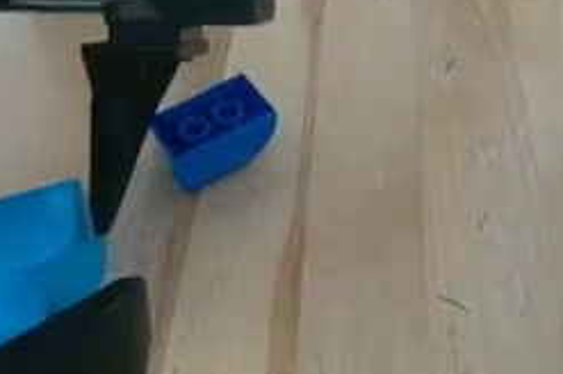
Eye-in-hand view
Depth of the small dark-blue brick at x=210, y=131 from the viewer? (in inches) Round it. Write numbers in words. Twelve inches
open gripper how much for the small dark-blue brick at x=210, y=131? (in inches) Round it. Write numbers in words. Two inches
